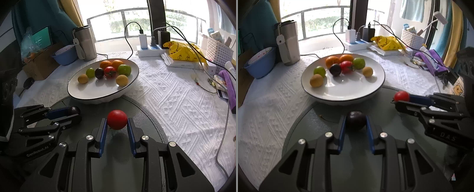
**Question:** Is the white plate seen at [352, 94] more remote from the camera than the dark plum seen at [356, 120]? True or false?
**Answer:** True.

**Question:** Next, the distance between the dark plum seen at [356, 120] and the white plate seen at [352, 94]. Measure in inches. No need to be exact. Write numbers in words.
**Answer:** Three inches.

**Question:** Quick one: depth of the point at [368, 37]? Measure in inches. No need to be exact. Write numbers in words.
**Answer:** Thirteen inches.

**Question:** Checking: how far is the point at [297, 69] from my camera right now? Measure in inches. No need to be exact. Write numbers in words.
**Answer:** Nine inches.

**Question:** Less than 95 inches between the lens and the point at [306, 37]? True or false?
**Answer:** True.

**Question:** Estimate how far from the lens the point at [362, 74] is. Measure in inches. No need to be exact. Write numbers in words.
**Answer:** Eight inches.

